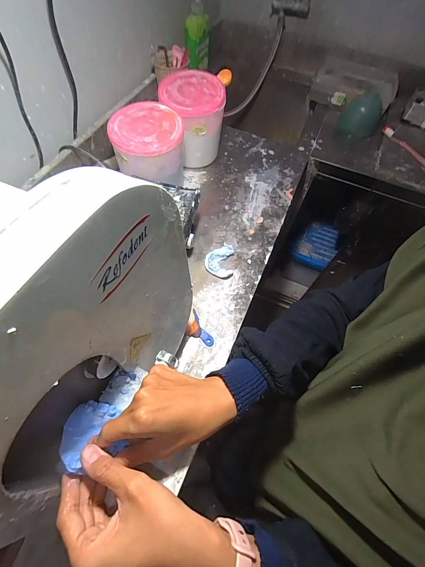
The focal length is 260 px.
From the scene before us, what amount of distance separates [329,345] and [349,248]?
80.7cm

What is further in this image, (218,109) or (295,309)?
(218,109)

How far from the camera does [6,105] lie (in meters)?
0.468

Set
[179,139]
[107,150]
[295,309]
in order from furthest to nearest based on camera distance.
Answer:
1. [107,150]
2. [179,139]
3. [295,309]

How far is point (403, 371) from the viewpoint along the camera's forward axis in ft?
0.711

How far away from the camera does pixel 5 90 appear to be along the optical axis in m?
0.456

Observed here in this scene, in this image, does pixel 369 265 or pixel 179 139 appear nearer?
pixel 179 139

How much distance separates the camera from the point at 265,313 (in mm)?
1471

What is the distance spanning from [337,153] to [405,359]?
2.525ft

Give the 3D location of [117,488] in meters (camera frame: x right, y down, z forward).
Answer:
(-0.077, 0.167, 0.213)

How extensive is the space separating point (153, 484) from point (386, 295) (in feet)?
0.953

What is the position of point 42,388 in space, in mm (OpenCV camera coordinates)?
(-114, 71, 175)

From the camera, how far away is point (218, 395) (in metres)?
0.265

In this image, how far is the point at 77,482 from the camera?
22.9 centimetres

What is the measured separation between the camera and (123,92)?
68.8 centimetres

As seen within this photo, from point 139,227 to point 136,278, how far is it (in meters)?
0.048

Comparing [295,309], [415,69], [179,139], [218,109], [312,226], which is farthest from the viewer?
[312,226]

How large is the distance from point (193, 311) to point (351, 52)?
3.557ft

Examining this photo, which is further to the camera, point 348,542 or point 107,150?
point 107,150

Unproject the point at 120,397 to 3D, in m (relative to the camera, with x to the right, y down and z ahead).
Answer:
(-0.103, 0.128, 0.295)

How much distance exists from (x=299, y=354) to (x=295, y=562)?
0.183 meters

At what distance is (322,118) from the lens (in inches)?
35.55

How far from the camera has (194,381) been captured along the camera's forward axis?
272 mm
